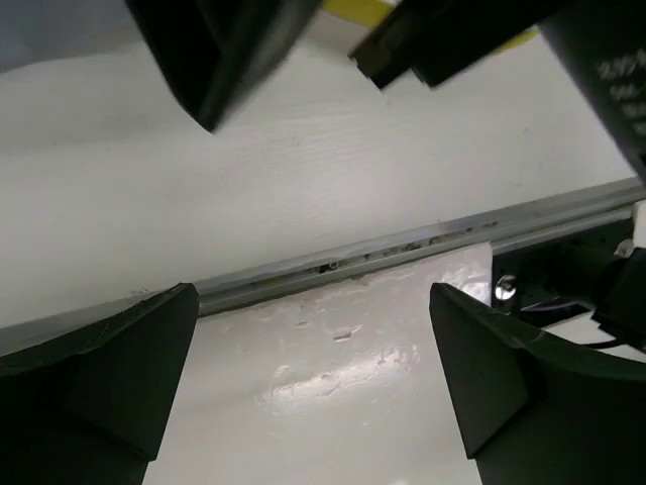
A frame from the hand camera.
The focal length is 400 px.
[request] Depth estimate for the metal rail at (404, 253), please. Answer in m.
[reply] Looks like 0.379m.
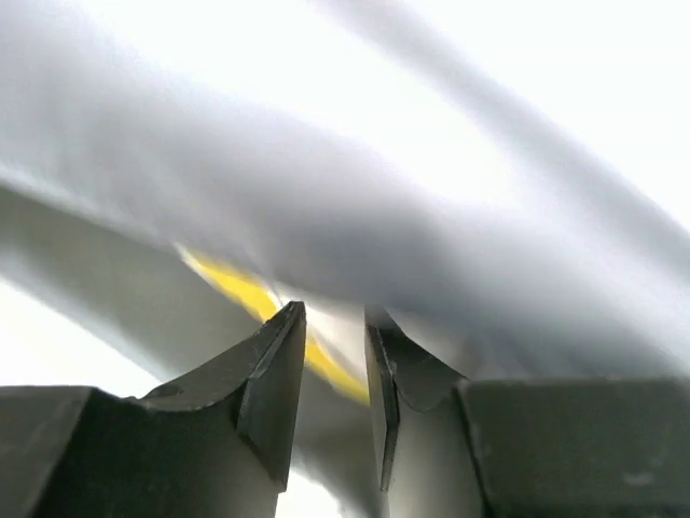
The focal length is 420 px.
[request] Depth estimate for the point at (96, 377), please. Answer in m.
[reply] Looks like 0.219m.
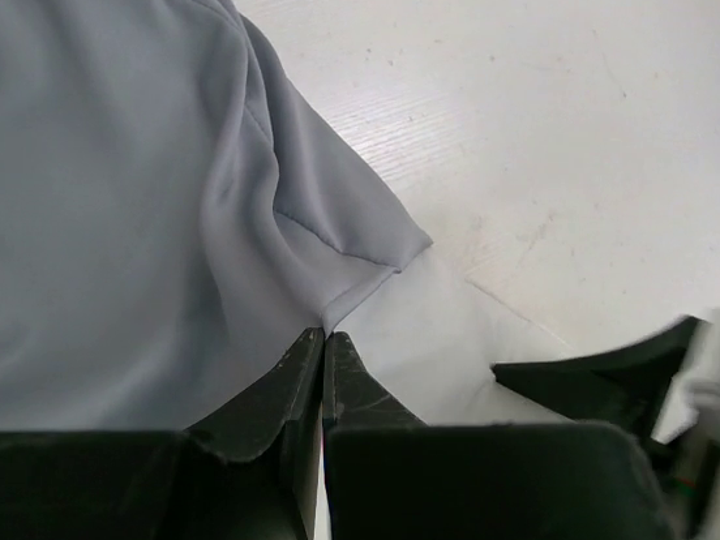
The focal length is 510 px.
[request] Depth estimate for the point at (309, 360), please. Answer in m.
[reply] Looks like 0.120m.
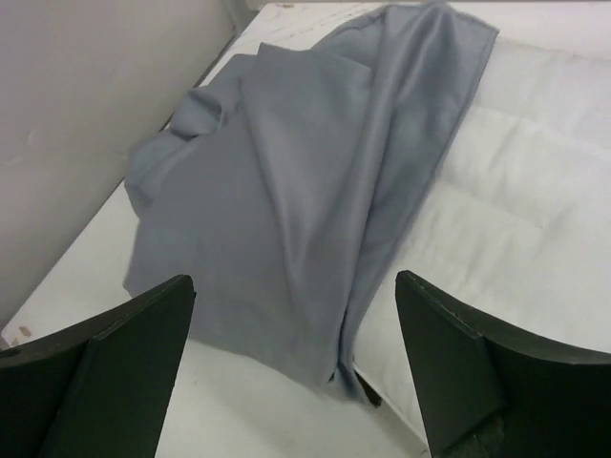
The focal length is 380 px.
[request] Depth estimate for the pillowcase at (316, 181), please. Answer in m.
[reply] Looks like 0.309m.
